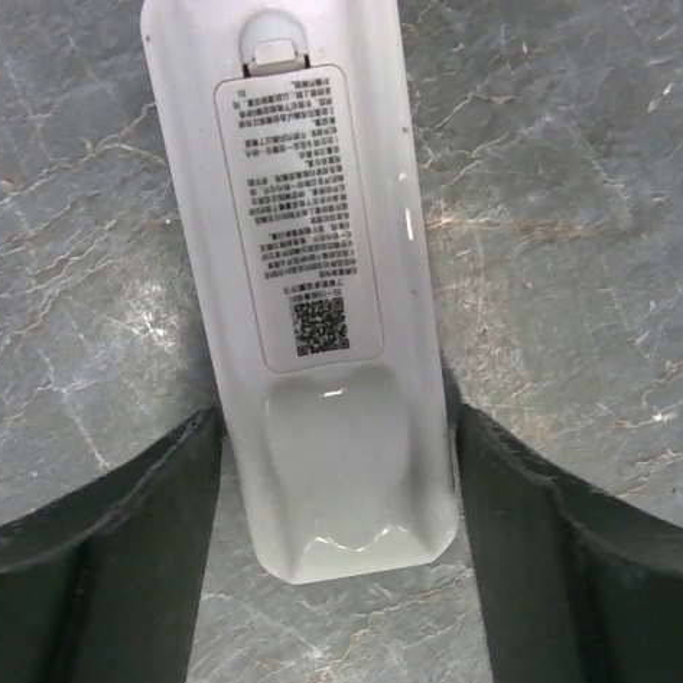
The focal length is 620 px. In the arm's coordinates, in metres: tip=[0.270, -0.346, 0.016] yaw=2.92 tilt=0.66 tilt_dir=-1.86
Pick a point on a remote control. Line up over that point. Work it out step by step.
Remote control: at (325, 260)
Where the gripper would land: (338, 428)
Offset right in the picture ≈ -0.003 m
Offset up in the picture ≈ 0.041 m
Picture right, in the arm's axes = (cos(yaw), sin(yaw)) = (cos(2.92), sin(2.92)) = (-0.976, 0.220)
Picture up, in the arm's axes = (-sin(yaw), cos(yaw)) = (-0.220, -0.976)
Move = offset right * picture right + offset up * picture up = -0.003 * (-0.976, 0.220) + 0.041 * (-0.220, -0.976) = (-0.006, -0.041) m
Target = tip + move = (0.270, -0.346) + (-0.006, -0.041) = (0.264, -0.387) m
Length of the move = sqrt((-0.006)^2 + (-0.041)^2) = 0.041 m
Lined up before the move (within 0.02 m)? 0.041 >= 0.02, so no
